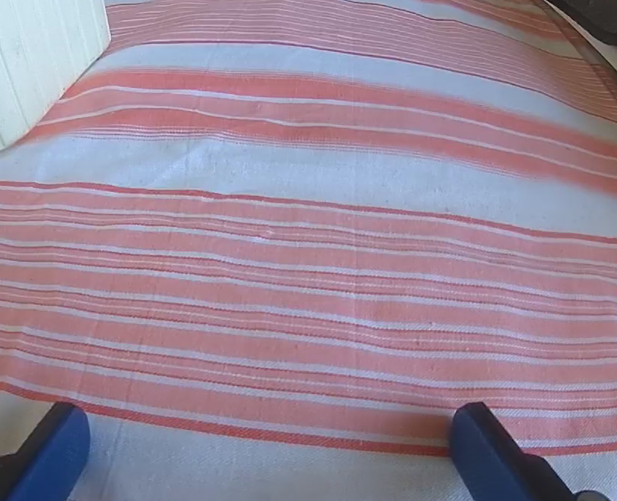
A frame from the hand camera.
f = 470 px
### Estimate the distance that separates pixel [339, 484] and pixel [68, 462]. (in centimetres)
6.3 cm

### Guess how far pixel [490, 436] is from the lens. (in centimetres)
9.0 cm

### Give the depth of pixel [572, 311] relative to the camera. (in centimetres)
13.6 cm

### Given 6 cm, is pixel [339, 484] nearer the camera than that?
nope

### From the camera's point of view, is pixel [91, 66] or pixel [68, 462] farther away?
pixel [91, 66]

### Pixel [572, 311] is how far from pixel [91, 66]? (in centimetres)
24.5 cm

